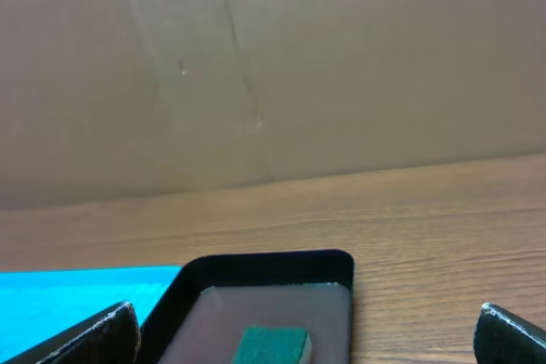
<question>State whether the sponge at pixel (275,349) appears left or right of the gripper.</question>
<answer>left</answer>
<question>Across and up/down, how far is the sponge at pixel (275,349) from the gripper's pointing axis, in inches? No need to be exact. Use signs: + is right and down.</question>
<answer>-1, 6</answer>
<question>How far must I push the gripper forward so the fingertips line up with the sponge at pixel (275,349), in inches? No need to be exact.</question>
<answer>5</answer>
